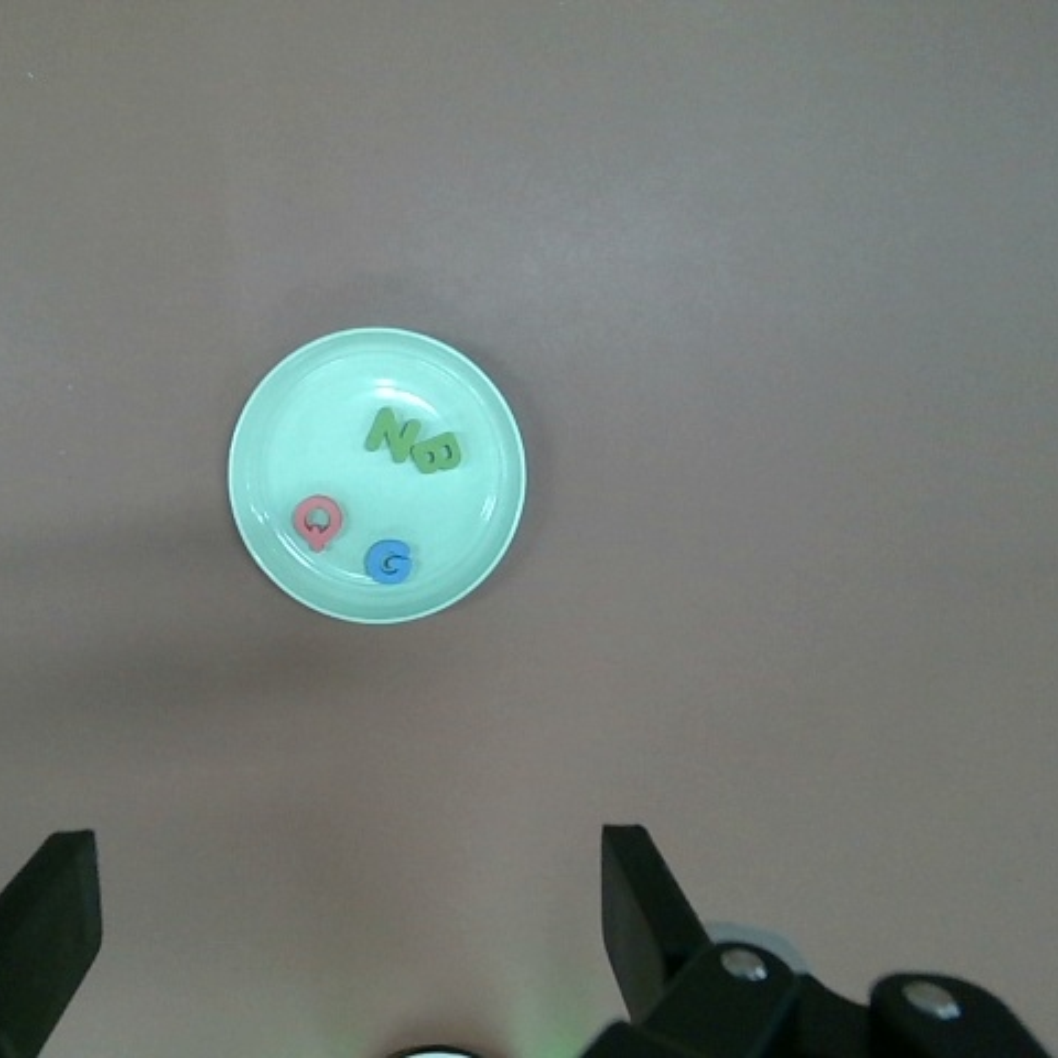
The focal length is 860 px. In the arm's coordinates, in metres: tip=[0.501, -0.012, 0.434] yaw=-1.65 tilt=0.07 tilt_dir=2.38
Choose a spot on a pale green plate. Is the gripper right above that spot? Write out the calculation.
Pale green plate: pixel (433, 497)
Going straight down, the gripper lands at: (411, 513)
Error right in the image ≈ 0.015 m
Error up in the image ≈ 0.011 m
Image right, in the arm's axes = (cos(yaw), sin(yaw)) = (cos(-1.65), sin(-1.65)) = (-0.079, -0.997)
Image up, in the arm's axes = (-sin(yaw), cos(yaw)) = (0.997, -0.079)
Move = error right * image right + error up * image up = 0.015 * (-0.079, -0.997) + 0.011 * (0.997, -0.079) = (0.010, -0.016) m
New position = tip + move = (0.501, -0.012) + (0.010, -0.016) = (0.511, -0.028) m
Length of the move = sqrt(0.010^2 + (-0.016)^2) = 0.019 m
Lined up (within 0.02 m)? 0.019 < 0.02, so yes
